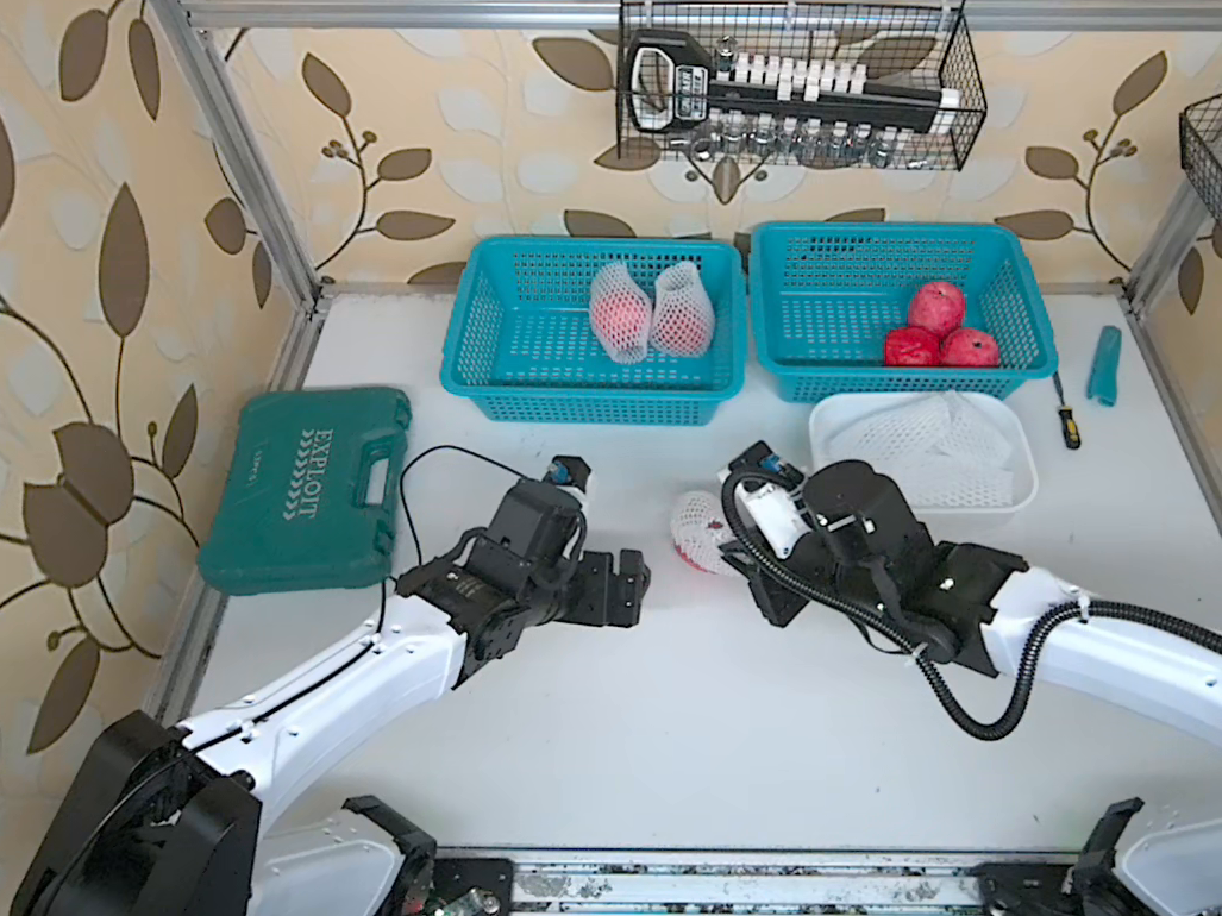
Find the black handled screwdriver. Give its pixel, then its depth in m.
(1072, 434), 1.062 m
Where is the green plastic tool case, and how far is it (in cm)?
(311, 495), 96.5 cm
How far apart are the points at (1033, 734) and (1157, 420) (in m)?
0.526
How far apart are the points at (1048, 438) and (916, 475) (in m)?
0.194
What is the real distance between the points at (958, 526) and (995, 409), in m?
0.153
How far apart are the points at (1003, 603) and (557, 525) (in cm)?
32.7
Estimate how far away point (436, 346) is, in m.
1.035
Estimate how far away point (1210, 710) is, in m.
0.473
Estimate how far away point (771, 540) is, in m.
0.725
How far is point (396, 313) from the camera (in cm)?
122.1
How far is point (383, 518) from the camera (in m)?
0.953
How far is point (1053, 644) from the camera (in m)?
0.543
